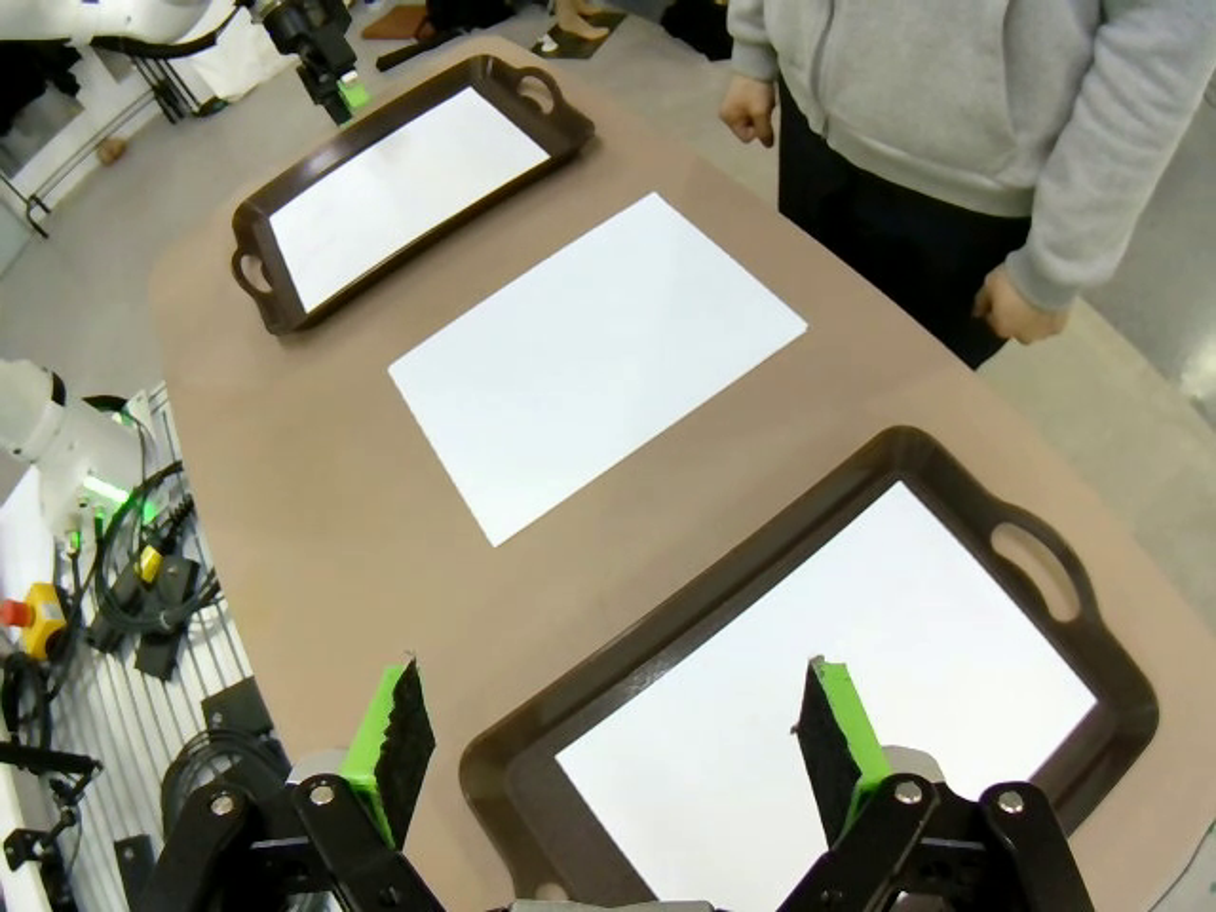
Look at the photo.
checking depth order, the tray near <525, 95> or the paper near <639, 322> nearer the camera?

Of the tray near <525, 95> and the paper near <639, 322>, the shallower in depth is the paper.

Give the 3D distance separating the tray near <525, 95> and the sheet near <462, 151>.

The actual distance between the tray near <525, 95> and the sheet near <462, 151> is close to 11.1 centimeters.

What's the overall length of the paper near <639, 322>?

The maximum extent of the paper near <639, 322> is roughly 29.6 centimeters.

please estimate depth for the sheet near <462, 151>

The sheet near <462, 151> appears at a camera distance of 70.0 centimeters.

